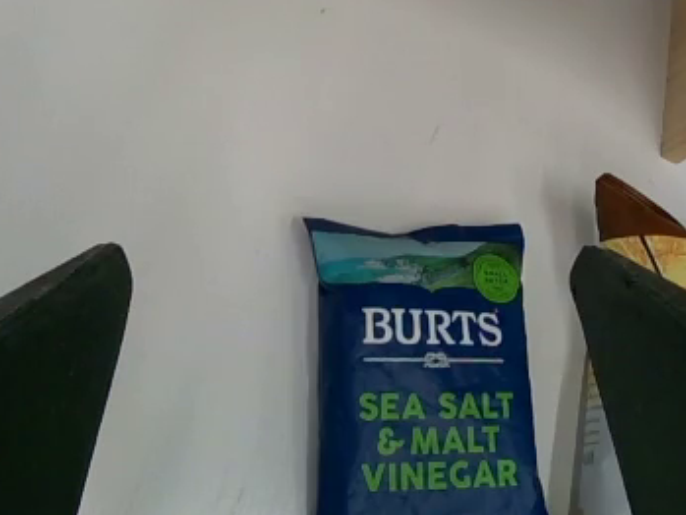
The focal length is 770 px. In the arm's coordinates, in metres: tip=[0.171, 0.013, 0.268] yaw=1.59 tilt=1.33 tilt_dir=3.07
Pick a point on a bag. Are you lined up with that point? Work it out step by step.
Bag: pixel (431, 508)
Spot straight below the gripper: (186, 427)
Error right in the picture ≈ 0.117 m
Error up in the picture ≈ -0.035 m
Picture right, in the arm's axes = (cos(yaw), sin(yaw)) = (cos(1.59), sin(1.59)) = (-0.019, 1.000)
Picture up, in the arm's axes = (-sin(yaw), cos(yaw)) = (-1.000, -0.019)
Move = error right * picture right + error up * picture up = 0.117 * (-0.019, 1.000) + (-0.035) * (-1.000, -0.019) = (0.033, 0.118) m
New position = tip + move = (0.171, 0.013) + (0.033, 0.118) = (0.204, 0.131) m
Length of the move = sqrt(0.033^2 + 0.118^2) = 0.123 m
Lined up (within 0.02 m)? 0.123 >= 0.02, so no
